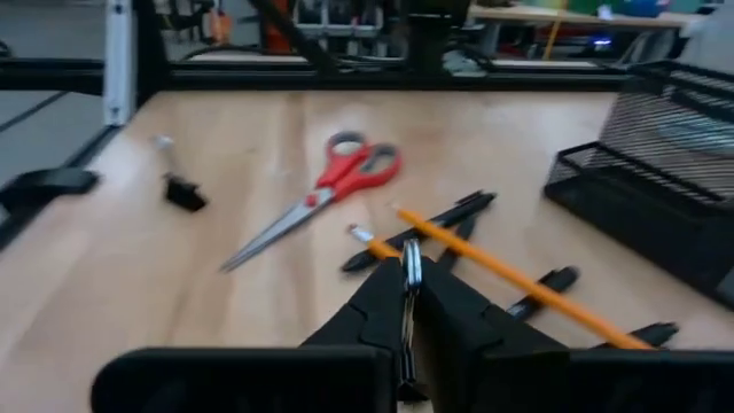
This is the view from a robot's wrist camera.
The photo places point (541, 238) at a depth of 25.9 centimeters.
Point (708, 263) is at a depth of 21.6 centimeters.
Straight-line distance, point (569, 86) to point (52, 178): 62.3 centimeters.
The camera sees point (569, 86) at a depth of 54.9 centimeters.
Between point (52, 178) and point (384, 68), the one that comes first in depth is point (52, 178).
